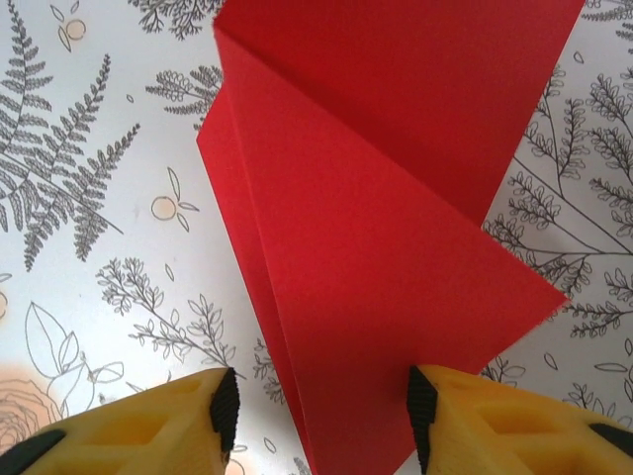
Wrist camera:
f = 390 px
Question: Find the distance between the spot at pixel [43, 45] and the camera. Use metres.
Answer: ~0.137 metres

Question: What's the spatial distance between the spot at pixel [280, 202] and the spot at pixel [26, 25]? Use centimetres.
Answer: ~12.4 centimetres

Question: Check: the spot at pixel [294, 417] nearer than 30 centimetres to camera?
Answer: Yep

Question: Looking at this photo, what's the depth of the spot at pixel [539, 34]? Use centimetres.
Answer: ~12.3 centimetres

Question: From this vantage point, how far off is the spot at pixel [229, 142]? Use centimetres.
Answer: ~12.6 centimetres

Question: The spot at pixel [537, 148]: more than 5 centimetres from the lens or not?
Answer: Yep

